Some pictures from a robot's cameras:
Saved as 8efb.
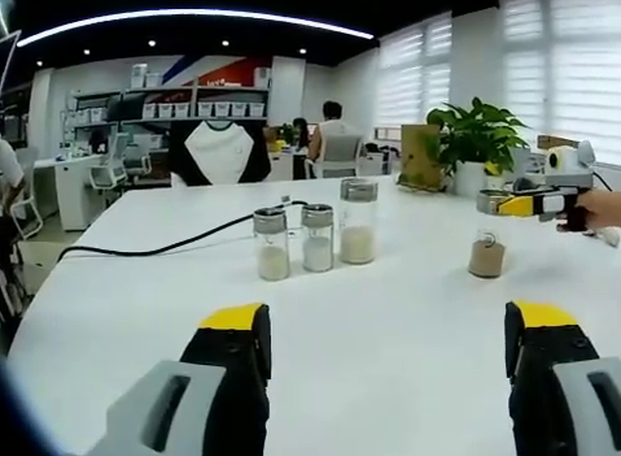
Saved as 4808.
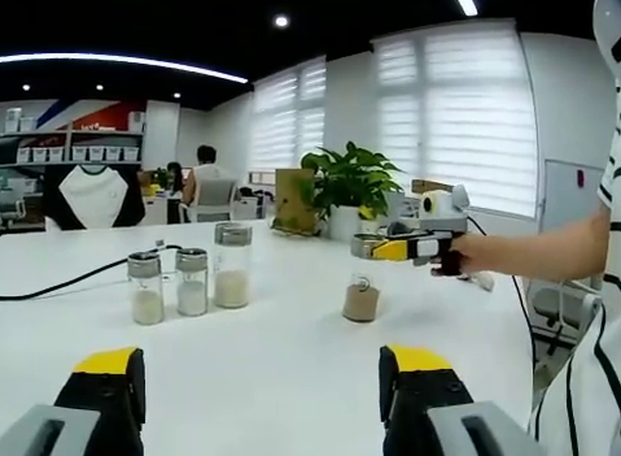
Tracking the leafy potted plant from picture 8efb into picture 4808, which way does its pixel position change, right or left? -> left
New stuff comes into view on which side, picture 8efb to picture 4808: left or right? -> right
